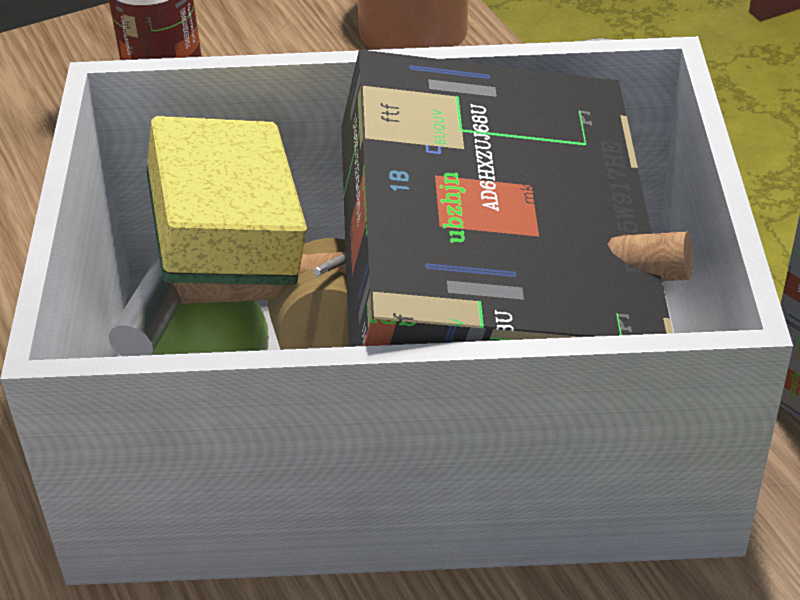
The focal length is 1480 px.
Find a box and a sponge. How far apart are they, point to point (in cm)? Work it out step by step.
Box: at (489, 206), depth ≈ 77.0 cm
Sponge: at (223, 202), depth ≈ 80.2 cm
Gap across the image ≈ 14.2 cm
Depth gap = 80.2 - 77.0 = 3.2 cm
Straight-line distance = √(gap across the image² + depth gap²) = √(14.2² + 3.2²) = 14.6 cm
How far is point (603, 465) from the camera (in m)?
0.768
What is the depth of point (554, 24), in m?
2.698
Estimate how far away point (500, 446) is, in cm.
75.5
